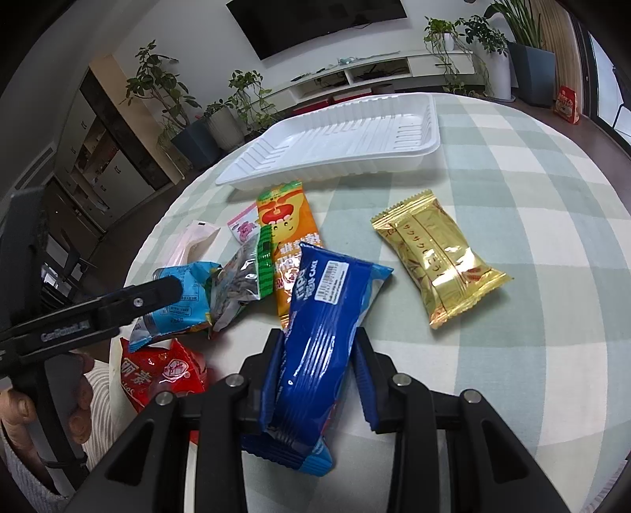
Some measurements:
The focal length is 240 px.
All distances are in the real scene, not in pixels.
Going straight from the point at (508,161) to the point at (402,317) covers 19 cm.
The segment joining the point at (248,299) and the point at (466,349) has a length of 13 cm.
The depth of the point at (163,443) is 4 cm.
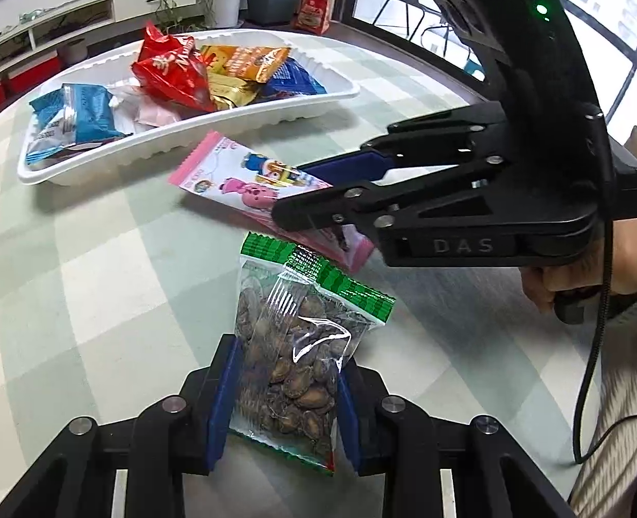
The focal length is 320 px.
Going straight from the point at (434,294) to the point at (34,267) covers 25 cm.
The segment joining the point at (251,489) and the point at (237,374) has a length of 6 cm.
The depth of the point at (434,294) is 19 cm.
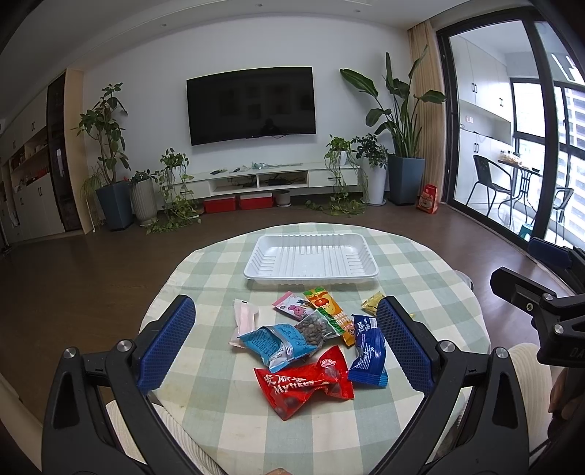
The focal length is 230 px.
Going straight from the point at (333,332) to the point at (253,139) covers 234 cm.
The segment joining the point at (291,161) and the point at (231,65) has a length of 134 cm.
The depth of the point at (231,65) is 192 cm.
